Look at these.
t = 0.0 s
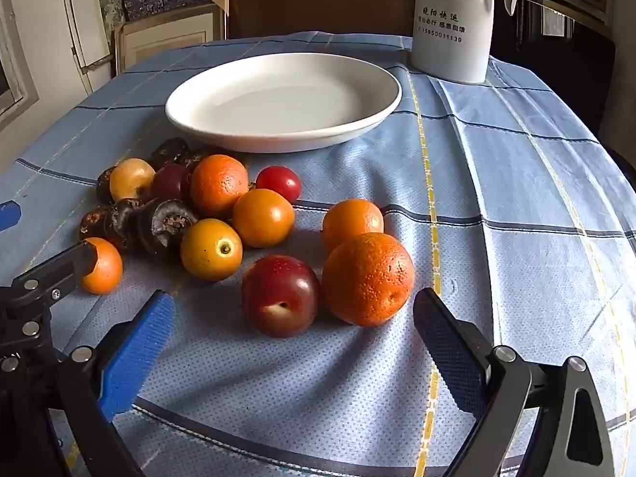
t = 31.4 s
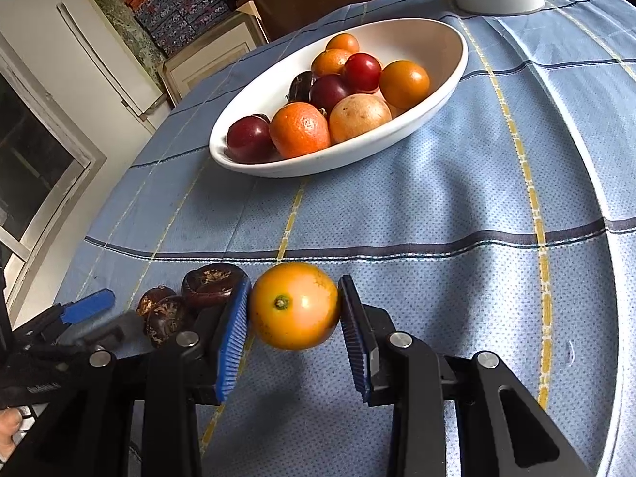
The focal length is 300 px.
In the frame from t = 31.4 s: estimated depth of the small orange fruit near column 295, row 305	9.7 cm
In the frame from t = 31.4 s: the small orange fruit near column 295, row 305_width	3.2 cm
